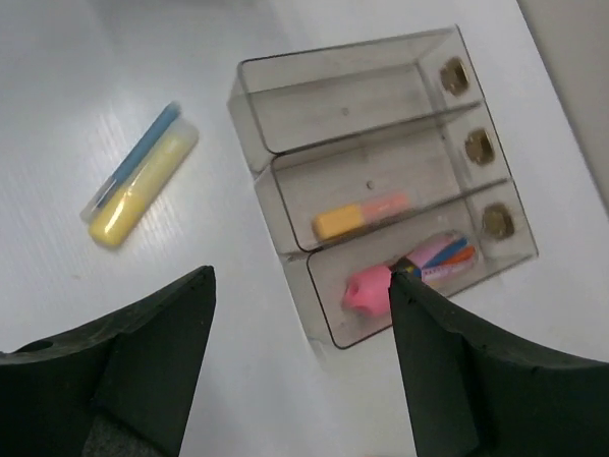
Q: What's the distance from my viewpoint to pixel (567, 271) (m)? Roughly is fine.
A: About 0.47 m from the camera.
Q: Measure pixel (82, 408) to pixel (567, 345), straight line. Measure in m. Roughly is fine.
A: 0.53 m
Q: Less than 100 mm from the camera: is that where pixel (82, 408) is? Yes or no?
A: Yes
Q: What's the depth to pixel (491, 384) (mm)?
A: About 61 mm from the camera.
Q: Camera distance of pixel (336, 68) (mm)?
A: 390 mm or so.
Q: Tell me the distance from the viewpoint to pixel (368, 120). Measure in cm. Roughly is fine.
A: The camera is 41 cm from pixel (368, 120).
